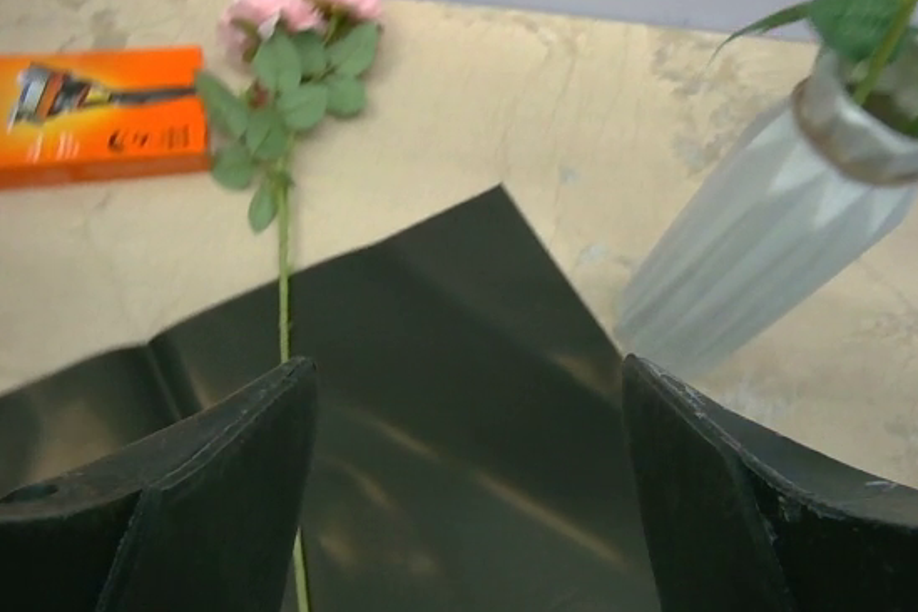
If someone behind the camera can't find the green leafy flower stem @ column 306, row 72, should I say check to the right or left of the vase @ column 816, row 181?
[A] right [B] left
[B]
Should I tell a person facing the camera to turn to their right from the green leafy flower stem @ column 306, row 72 to find the vase @ column 816, row 181?
[A] yes [B] no
[B]
A rangefinder aimed at the vase @ column 816, row 181 accidentally measured the green leafy flower stem @ column 306, row 72 instead. Is the resulting reading for the vase @ column 816, row 181 too high or too low?
[A] too low [B] too high
[B]
Left or right: which direction should I push the orange box @ column 44, row 119 to close its gap with the photo's centre line?
[A] left [B] right
[B]
